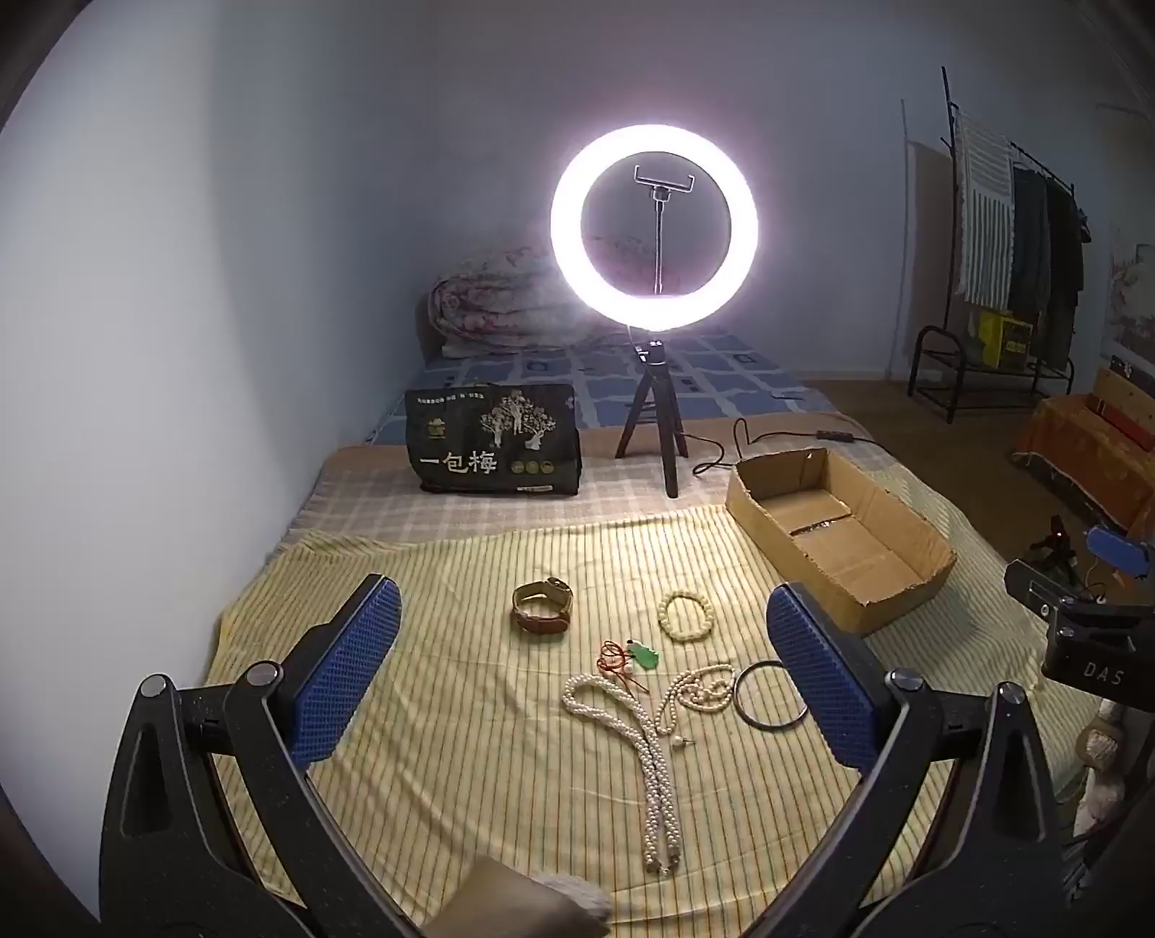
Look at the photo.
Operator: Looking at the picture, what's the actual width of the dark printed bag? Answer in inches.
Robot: 5.8
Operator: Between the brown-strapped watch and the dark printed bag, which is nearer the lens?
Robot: brown-strapped watch
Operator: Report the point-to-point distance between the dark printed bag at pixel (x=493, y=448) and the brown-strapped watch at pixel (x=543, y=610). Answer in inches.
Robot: 9.6
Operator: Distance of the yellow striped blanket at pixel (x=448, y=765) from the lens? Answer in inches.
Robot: 10.6
